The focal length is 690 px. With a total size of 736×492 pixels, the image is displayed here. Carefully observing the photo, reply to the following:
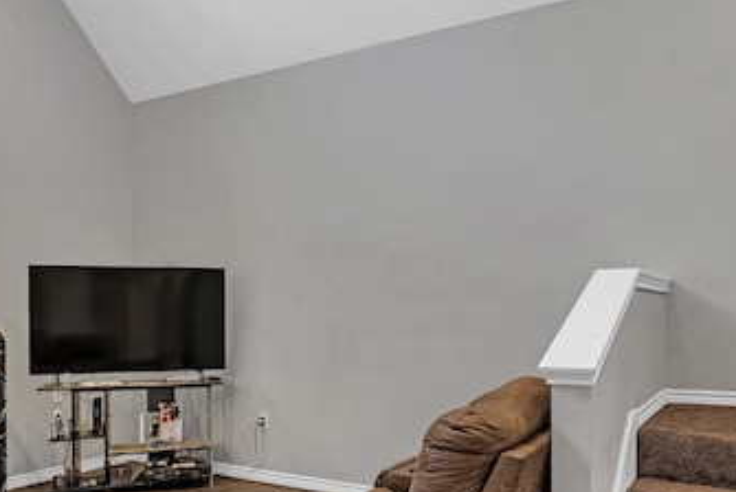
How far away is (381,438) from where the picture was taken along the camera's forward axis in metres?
4.50

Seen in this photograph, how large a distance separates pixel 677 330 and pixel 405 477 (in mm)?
1822

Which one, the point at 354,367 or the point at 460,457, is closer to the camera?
the point at 460,457

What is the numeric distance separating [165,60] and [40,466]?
3214mm

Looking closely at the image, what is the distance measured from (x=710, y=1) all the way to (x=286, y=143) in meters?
2.81

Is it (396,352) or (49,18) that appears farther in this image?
(49,18)

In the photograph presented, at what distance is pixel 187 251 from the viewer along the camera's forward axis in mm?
5549

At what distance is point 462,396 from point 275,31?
2.80 metres

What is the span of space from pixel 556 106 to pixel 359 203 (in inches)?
56.0

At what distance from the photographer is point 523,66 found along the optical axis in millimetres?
4247

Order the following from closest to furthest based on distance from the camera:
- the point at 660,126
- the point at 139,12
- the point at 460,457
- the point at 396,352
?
the point at 460,457, the point at 660,126, the point at 396,352, the point at 139,12

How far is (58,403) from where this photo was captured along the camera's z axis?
17.0 feet

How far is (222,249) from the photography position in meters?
5.37

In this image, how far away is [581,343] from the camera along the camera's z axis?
7.39 feet

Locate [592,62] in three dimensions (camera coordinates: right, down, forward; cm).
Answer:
(129, -103, 405)

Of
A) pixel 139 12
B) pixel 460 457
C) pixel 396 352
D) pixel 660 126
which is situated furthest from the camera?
pixel 139 12

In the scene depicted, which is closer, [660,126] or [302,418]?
[660,126]

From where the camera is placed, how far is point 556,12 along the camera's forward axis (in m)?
4.18

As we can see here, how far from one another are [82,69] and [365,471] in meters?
3.78

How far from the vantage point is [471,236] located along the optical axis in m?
4.30

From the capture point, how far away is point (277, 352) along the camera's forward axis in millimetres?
5020

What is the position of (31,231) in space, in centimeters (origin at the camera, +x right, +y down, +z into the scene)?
(-243, -8, 517)

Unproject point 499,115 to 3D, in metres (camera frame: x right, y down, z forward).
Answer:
(0.81, -0.78, 4.29)
